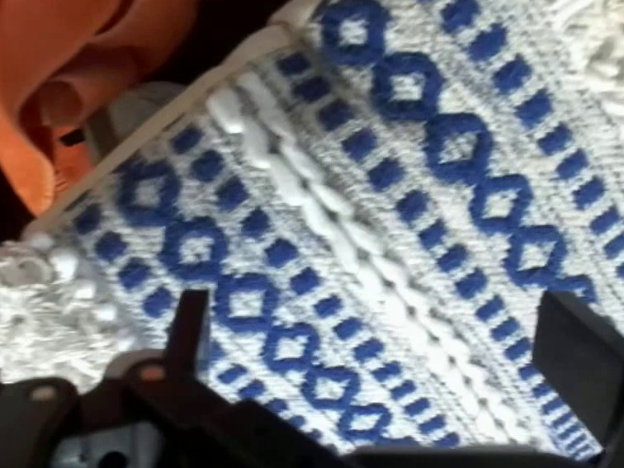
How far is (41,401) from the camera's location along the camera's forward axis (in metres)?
0.100

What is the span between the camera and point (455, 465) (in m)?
0.094

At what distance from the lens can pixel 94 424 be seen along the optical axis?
0.349 ft

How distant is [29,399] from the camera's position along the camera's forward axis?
10.0cm

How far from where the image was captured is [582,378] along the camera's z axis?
143mm

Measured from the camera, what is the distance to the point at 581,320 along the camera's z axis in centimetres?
14.3

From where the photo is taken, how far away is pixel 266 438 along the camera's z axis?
8.9 cm

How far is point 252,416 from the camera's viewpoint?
94mm
